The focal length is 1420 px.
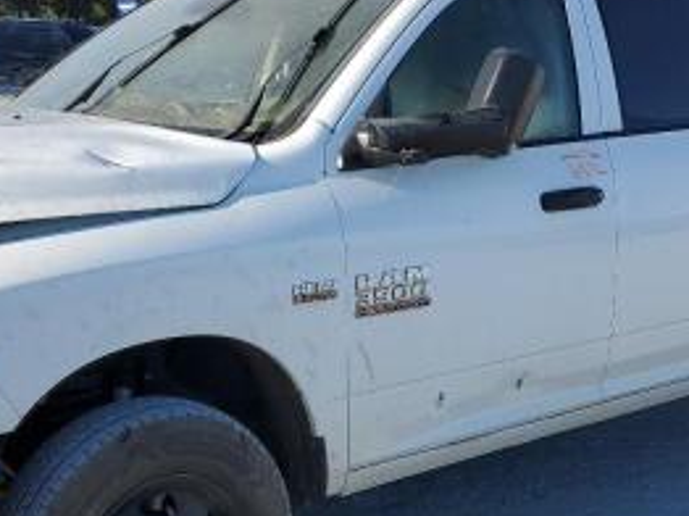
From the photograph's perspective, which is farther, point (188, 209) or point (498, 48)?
point (498, 48)

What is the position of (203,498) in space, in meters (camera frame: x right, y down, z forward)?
(-0.37, 0.64, 3.75)

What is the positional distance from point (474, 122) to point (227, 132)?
73 centimetres

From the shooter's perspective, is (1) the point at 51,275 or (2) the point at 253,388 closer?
(1) the point at 51,275

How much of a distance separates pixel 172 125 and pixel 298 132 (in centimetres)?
54

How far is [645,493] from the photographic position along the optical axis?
5.54 m

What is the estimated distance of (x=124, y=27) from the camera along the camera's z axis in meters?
5.47

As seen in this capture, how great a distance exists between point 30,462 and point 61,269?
1.60ft

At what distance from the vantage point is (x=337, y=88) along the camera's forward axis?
419 centimetres

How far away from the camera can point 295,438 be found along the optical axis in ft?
13.5

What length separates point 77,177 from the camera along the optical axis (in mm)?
3666

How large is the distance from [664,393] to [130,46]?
2318mm

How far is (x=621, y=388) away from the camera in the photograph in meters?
4.97

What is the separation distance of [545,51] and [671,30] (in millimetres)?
745

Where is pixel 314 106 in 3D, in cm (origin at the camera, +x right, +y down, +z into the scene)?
(-9, -44, 418)

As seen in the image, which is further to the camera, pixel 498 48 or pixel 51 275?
pixel 498 48

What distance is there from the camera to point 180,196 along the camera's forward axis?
3.77 meters

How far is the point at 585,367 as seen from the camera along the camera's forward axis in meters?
4.79

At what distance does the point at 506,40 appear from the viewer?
15.3 feet

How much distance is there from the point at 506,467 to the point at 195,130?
225cm

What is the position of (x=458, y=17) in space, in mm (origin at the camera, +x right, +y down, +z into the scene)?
(364, -765, 4531)
